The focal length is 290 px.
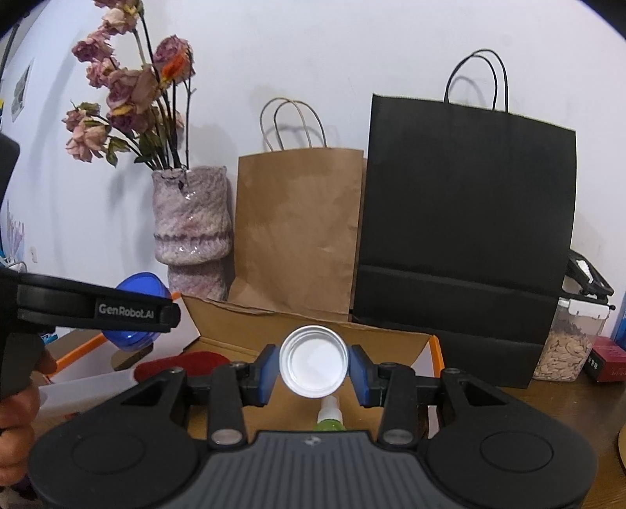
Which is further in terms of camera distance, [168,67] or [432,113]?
[432,113]

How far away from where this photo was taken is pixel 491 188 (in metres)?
0.253

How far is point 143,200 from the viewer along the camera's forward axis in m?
0.559

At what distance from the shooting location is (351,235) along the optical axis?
1.188 ft

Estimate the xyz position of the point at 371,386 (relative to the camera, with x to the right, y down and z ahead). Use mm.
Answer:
(20, 36, 97)

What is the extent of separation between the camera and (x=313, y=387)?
0.459 feet

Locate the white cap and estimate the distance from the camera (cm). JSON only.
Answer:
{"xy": [314, 361], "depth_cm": 14.9}

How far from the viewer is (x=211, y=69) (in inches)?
16.19

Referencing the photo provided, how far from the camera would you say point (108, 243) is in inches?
25.55

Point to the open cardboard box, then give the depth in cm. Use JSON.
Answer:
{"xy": [273, 327], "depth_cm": 34.1}

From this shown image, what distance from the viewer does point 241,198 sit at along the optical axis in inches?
17.08

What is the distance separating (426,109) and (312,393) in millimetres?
296

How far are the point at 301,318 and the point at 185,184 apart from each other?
25.0 cm

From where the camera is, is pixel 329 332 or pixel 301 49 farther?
pixel 301 49

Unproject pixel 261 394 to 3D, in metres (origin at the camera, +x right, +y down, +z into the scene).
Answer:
(-0.018, 0.038, 0.094)

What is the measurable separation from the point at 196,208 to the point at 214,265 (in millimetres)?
103

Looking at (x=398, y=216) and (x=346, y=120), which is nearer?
(x=398, y=216)

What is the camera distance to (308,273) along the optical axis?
1.257ft

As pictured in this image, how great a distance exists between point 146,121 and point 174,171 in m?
0.088
